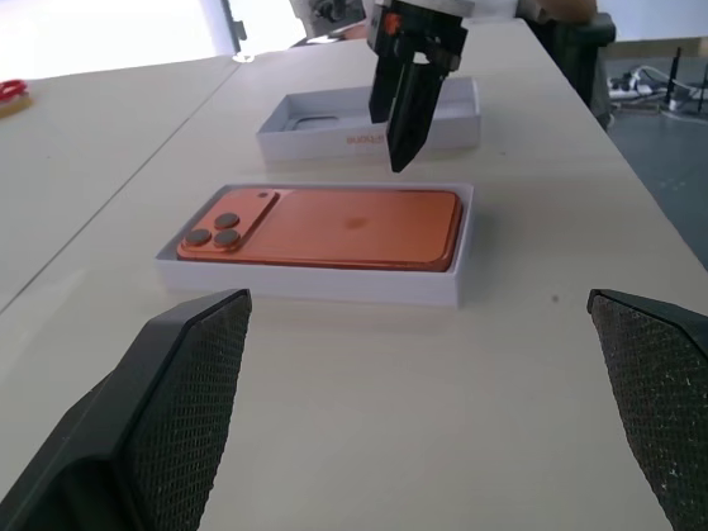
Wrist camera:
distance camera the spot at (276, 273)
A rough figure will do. I'd say 27 centimeters.
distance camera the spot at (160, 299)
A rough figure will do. I'd say 30 centimeters.
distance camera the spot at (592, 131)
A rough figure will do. I'd say 38 centimeters.
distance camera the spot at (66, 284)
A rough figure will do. I'd say 32 centimeters.
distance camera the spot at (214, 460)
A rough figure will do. I'd say 8 centimeters.
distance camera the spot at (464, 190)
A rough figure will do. I'd say 30 centimeters.
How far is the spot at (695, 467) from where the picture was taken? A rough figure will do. Maybe 7 centimeters.
